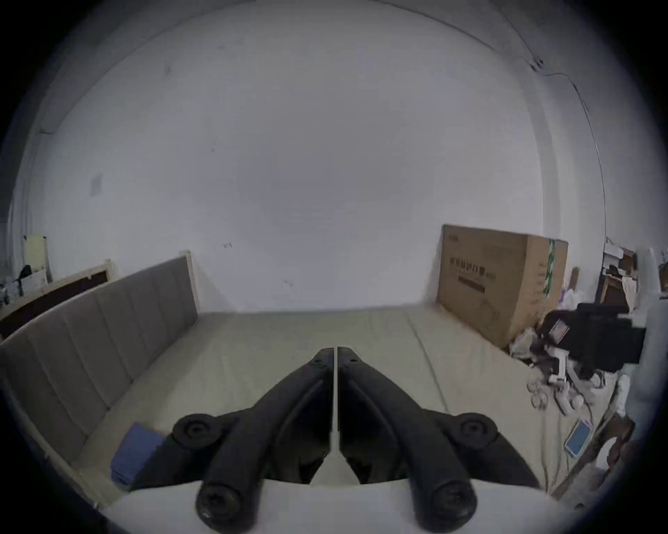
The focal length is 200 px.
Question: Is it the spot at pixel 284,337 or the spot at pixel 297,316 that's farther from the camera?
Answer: the spot at pixel 297,316

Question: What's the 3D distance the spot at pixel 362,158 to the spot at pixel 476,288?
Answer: 89.6 cm

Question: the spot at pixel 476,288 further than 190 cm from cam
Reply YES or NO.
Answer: NO

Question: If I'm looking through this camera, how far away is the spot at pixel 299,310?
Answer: 109.9 cm

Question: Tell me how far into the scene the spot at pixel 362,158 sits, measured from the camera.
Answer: 94.8 cm

